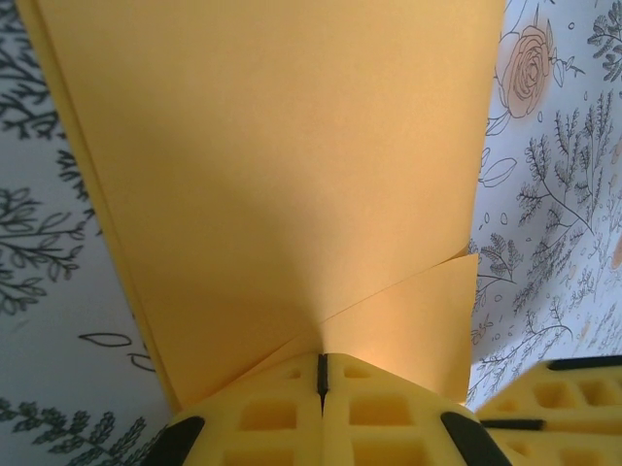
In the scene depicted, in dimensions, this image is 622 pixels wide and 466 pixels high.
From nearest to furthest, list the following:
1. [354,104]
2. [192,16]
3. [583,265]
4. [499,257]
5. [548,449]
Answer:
[192,16] < [354,104] < [548,449] < [499,257] < [583,265]

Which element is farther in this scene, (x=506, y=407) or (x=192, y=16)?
(x=506, y=407)

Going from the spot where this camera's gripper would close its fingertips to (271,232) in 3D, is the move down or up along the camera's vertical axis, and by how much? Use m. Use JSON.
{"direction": "up", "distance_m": 0.035}

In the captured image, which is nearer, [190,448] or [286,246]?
[190,448]

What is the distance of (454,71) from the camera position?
9.2 cm

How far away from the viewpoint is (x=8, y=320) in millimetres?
51

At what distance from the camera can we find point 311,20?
0.065 metres

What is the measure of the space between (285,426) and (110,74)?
6.5 centimetres

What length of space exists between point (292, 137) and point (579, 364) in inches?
4.97

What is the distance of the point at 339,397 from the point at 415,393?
14 mm

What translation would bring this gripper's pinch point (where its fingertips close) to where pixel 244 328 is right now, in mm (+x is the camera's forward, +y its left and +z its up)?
(-17, 16, 15)

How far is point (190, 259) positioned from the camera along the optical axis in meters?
0.065

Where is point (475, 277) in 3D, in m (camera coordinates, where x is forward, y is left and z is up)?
(0.132, -0.056, -0.015)

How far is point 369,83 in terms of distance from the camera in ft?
0.253

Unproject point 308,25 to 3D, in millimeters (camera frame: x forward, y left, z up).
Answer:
(65, 1, 36)

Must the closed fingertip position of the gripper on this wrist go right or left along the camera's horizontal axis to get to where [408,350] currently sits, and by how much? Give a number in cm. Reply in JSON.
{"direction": "right", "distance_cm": 2.8}

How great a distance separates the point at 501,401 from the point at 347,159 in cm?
9.7

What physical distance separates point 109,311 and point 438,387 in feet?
0.401

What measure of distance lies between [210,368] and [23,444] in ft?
0.098

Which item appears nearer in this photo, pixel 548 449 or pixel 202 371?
pixel 202 371

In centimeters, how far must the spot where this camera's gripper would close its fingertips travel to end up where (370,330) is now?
1.8

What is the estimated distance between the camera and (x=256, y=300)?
76 millimetres

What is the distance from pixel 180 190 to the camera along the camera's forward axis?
6.0 cm

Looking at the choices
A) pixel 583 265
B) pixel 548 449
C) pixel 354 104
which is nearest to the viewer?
pixel 354 104

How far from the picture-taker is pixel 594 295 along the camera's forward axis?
256 millimetres

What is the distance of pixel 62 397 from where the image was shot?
0.059 meters

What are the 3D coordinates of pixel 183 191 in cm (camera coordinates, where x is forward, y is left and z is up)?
(6.1, 2.1, 0.7)
